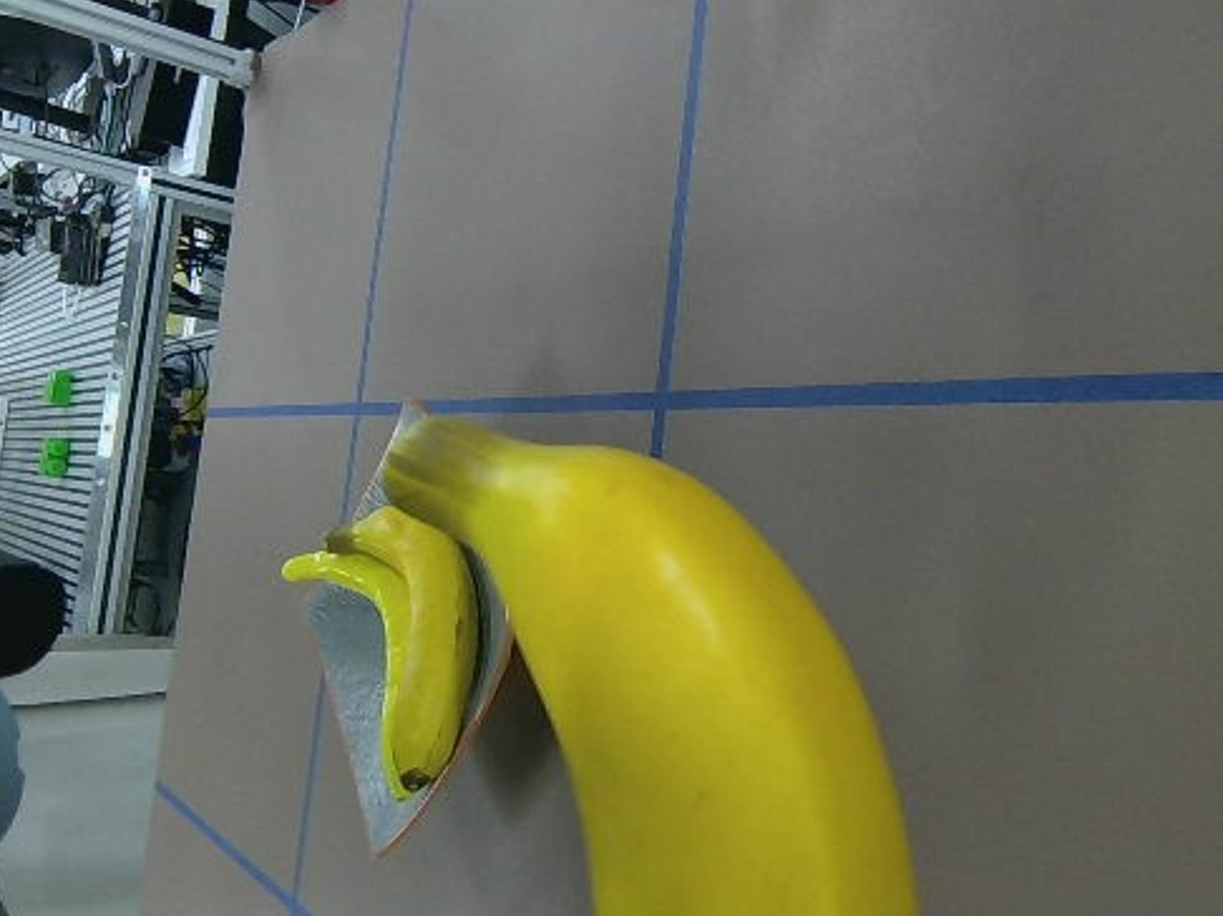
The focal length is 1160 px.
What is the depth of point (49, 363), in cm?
207.2
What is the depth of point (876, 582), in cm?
50.0
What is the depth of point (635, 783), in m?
0.141
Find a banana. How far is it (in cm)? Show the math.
Pixel: (693, 675)
Endpoints: (563, 759), (839, 649)
Size in pixels = sqrt((839 - 563)**2 + (759 - 649)**2) = 297 px
True size ~ 3.8 cm
Distance from the camera = focal length * true size / size in pixels = 1160 * 3.8 / 297 = 14.8 cm
